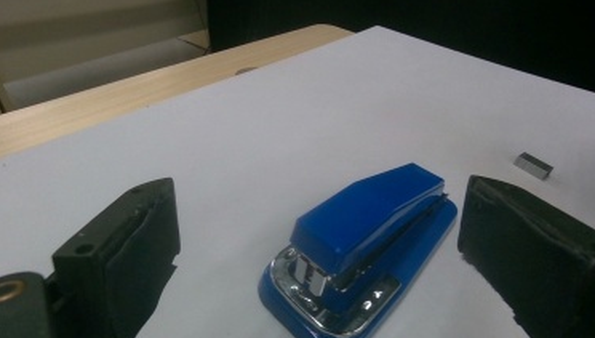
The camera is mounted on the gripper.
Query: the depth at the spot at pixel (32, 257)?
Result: 17 centimetres, roughly.
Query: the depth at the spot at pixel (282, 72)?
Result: 38 centimetres, roughly.
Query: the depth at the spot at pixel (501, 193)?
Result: 8 centimetres, roughly.
